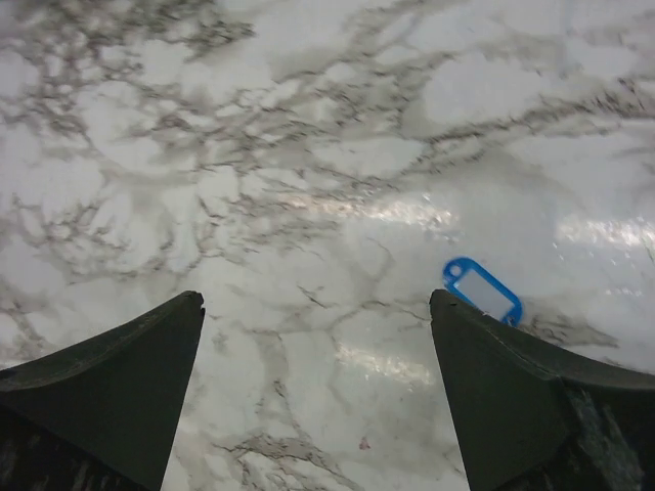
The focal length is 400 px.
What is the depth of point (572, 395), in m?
0.062
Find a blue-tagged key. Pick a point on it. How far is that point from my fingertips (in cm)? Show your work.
Where the fingertips would meet: pixel (313, 300), depth ≈ 14.9 cm
Blue-tagged key: pixel (467, 280), depth ≈ 22.9 cm
Ahead = object depth - fingertip depth = 22.9 - 14.9 = 8.0 cm
Right of the fingertips ≈ 8.4 cm
Down from the fingertips ≈ -0.1 cm
Total distance = √(ahead² + right² + down²) = √(8.0² + 8.4² + (-0.1)²) = 11.6 cm
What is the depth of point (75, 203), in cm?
39.2
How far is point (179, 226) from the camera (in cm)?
33.0
